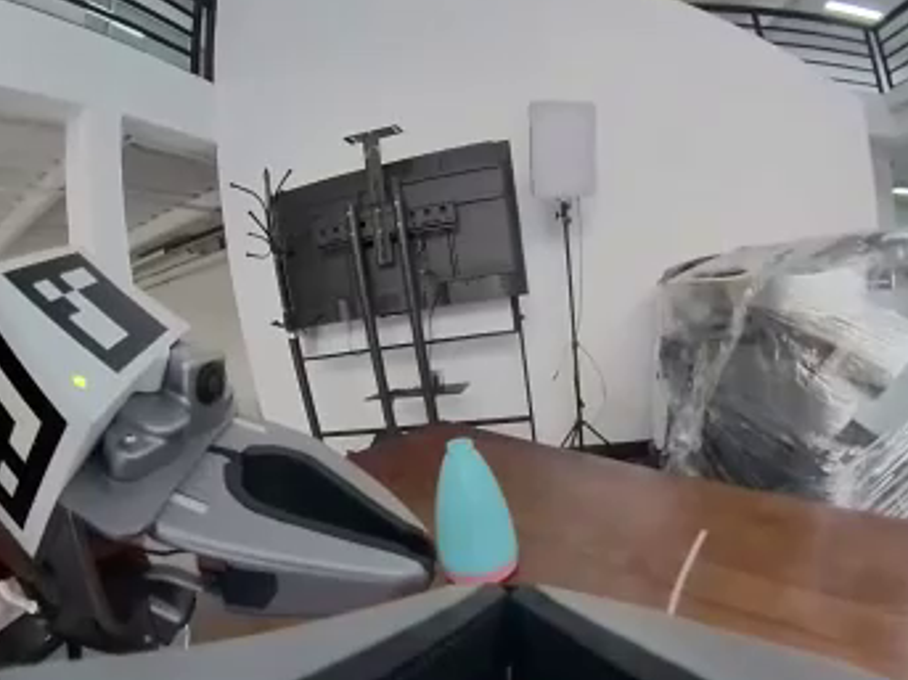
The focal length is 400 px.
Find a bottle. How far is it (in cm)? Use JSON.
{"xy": [477, 514], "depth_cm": 36.8}
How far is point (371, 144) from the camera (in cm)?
144.9
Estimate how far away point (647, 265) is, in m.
1.73
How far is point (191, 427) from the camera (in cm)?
12.9
